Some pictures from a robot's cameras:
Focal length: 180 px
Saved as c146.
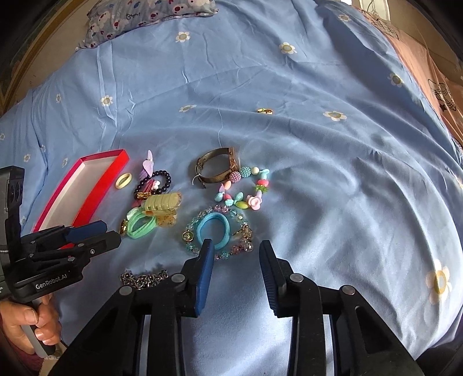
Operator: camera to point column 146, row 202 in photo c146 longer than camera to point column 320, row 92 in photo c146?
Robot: Nope
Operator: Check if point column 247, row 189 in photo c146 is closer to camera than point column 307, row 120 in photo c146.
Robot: Yep
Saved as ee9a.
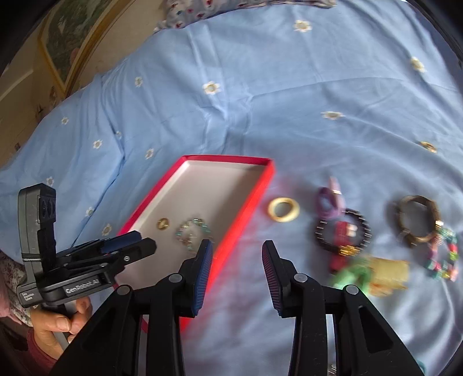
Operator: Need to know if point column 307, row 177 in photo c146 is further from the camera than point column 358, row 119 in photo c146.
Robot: Nope
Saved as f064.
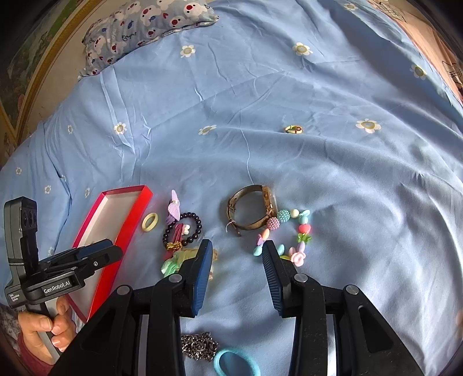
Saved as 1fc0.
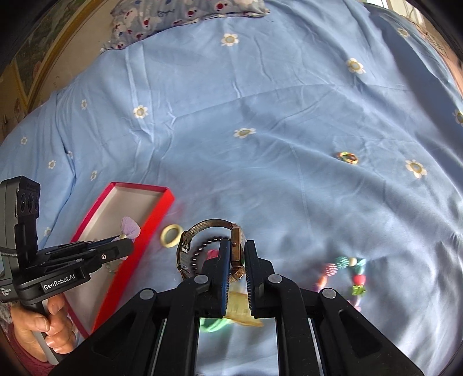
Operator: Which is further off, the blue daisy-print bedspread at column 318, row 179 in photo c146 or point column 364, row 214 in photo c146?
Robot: The blue daisy-print bedspread at column 318, row 179 in photo c146
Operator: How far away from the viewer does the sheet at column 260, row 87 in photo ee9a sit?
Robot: 15.5 in
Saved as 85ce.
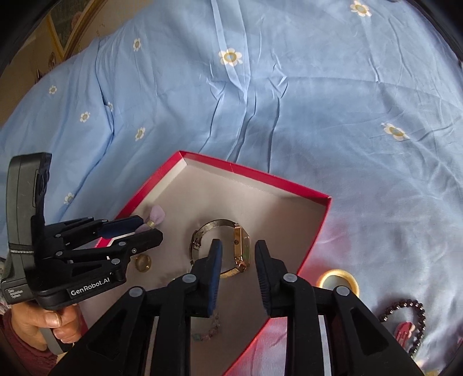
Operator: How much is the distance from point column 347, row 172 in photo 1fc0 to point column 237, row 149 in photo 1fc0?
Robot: 7.5 in
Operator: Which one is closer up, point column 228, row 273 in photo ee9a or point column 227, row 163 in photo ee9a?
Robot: Point column 228, row 273 in photo ee9a
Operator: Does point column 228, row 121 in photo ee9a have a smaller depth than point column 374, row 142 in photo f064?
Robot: Nope
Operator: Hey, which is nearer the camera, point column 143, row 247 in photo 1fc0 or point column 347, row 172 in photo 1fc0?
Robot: Point column 347, row 172 in photo 1fc0
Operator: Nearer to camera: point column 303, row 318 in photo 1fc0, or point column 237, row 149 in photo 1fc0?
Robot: Point column 303, row 318 in photo 1fc0
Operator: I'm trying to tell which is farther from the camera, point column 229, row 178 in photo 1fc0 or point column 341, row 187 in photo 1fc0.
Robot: Point column 229, row 178 in photo 1fc0
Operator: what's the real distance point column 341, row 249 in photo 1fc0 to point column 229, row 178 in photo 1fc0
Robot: 7.0 in
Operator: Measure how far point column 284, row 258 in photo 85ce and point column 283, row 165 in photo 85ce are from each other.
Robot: 4.6 in
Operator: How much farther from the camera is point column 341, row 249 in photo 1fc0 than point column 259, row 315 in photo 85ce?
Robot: 1.4 in
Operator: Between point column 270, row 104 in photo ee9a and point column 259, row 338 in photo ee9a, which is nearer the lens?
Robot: Point column 259, row 338 in photo ee9a
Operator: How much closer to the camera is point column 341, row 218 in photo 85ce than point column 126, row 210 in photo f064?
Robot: 7.0 in
